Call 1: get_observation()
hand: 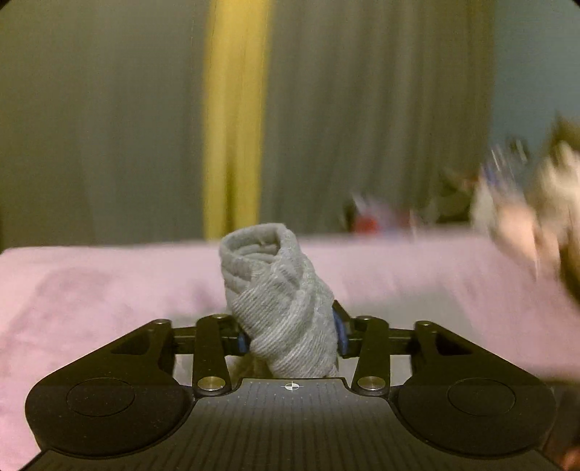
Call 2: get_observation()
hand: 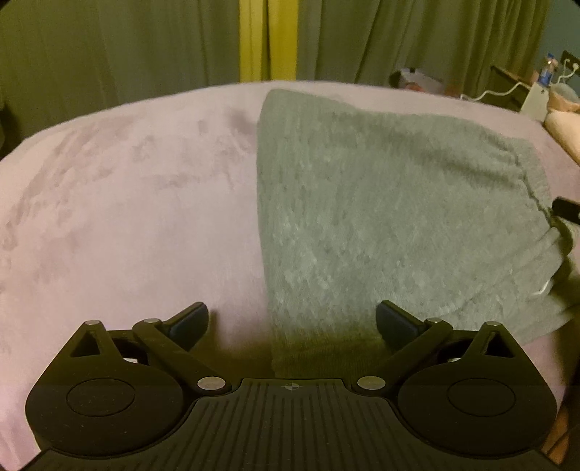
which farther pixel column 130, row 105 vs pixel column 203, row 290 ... pixel column 130, row 105
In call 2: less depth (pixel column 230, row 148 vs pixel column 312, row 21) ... pixel column 230, row 148
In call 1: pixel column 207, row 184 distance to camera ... 1050 mm
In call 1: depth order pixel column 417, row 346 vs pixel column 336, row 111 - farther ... pixel column 336, row 111
